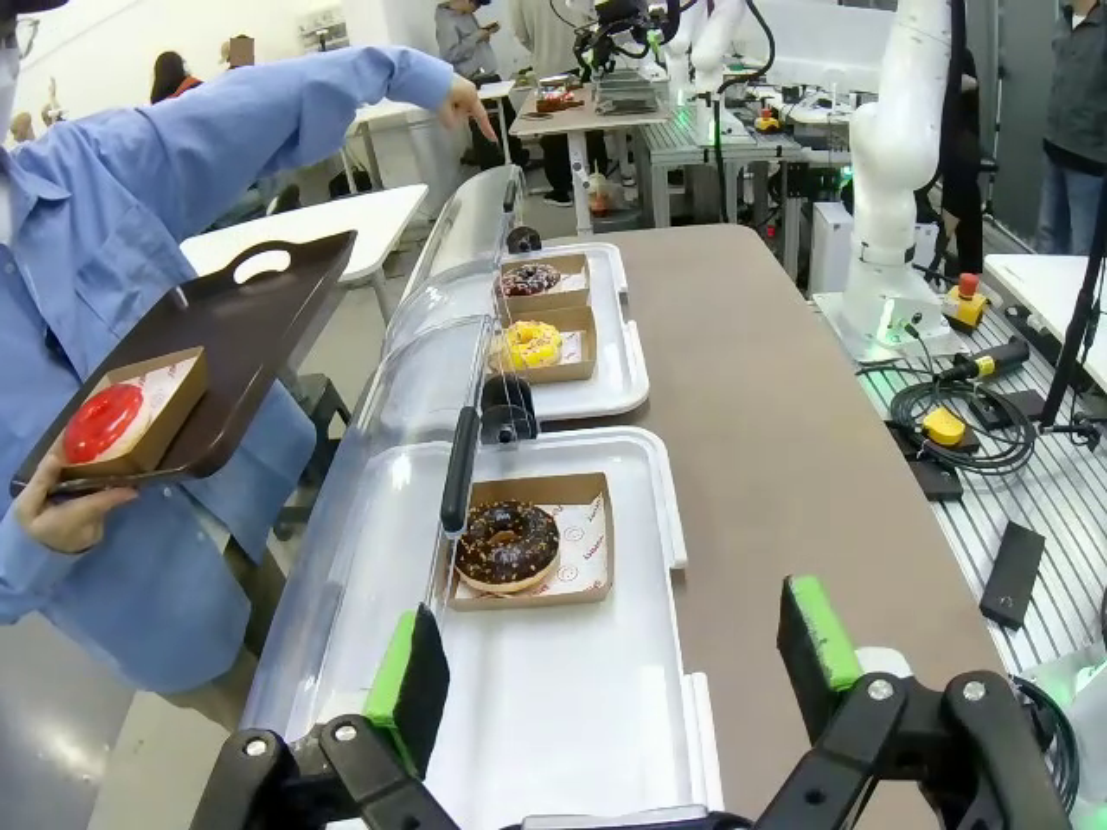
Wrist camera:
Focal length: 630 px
(1) Would pulling the red-glazed donut @ column 106, row 415 to the left bring it closer to the centre of the photo?
Options: no | yes
Solution: no
(2) Between the red-glazed donut @ column 106, row 415 and the image centre, which has the smaller pixel x-coordinate, the centre or the object?
Options: the centre | the object
Solution: the object
